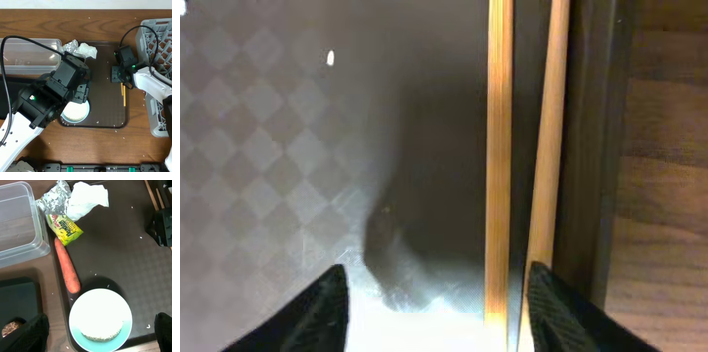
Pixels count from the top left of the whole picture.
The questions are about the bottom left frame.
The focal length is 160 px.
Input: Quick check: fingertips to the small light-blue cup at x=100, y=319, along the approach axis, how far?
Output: approx. 17.2 cm
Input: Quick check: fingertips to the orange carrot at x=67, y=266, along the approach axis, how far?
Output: approx. 23.1 cm
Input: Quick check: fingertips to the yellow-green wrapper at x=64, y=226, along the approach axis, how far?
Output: approx. 29.8 cm
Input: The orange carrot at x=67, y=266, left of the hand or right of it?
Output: left
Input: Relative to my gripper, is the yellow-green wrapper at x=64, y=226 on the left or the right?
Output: left
